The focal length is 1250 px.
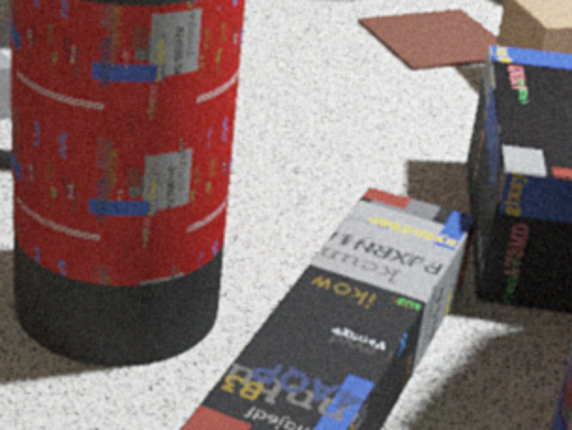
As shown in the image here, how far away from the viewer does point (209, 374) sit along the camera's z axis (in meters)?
0.50

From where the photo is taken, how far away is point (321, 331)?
469 millimetres

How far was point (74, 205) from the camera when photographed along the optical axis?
0.46 meters

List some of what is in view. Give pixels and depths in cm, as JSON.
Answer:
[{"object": "tile", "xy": [432, 38], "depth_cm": 79.9}, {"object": "box", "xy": [312, 389], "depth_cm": 44.0}]

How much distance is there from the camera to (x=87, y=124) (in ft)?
1.45

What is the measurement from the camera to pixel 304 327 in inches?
18.50

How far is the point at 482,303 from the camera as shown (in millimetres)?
562
